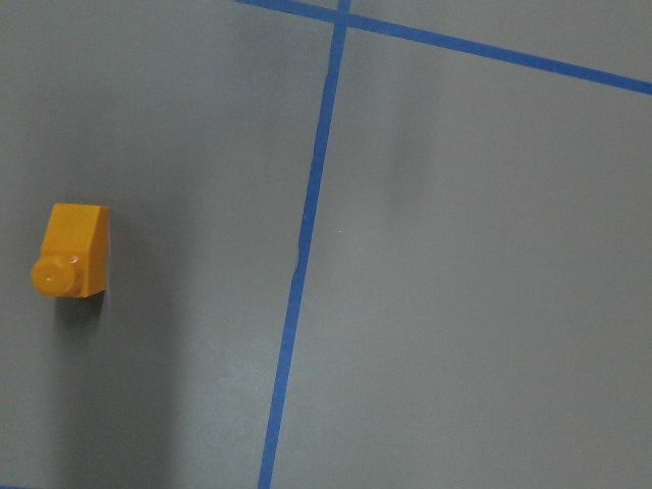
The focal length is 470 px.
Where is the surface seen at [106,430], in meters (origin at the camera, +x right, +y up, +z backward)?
(-0.166, -0.141, -0.354)

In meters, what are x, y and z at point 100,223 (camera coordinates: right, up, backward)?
(-0.161, 0.014, -0.333)

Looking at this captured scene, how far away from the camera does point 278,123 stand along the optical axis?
0.363 metres

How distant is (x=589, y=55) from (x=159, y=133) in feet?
1.167

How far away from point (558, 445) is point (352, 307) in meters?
0.218

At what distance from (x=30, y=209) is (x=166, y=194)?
0.097m

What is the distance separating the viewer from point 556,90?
0.391 meters

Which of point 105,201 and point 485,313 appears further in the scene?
point 485,313

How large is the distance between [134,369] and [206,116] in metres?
0.198

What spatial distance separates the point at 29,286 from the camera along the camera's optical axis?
0.345m

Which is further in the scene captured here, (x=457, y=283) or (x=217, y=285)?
(x=457, y=283)

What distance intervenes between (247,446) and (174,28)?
0.324 metres

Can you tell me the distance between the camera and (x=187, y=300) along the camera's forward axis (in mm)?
359

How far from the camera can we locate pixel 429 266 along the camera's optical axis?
1.256 ft

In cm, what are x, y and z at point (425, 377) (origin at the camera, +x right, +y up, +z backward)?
(8.0, -11.0, -38.5)

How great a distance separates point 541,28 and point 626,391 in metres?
0.319

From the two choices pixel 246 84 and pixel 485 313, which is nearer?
pixel 246 84

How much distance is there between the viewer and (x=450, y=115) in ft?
1.249

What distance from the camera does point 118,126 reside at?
0.348 metres

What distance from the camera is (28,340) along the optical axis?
34.5cm

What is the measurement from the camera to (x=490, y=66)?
383 mm
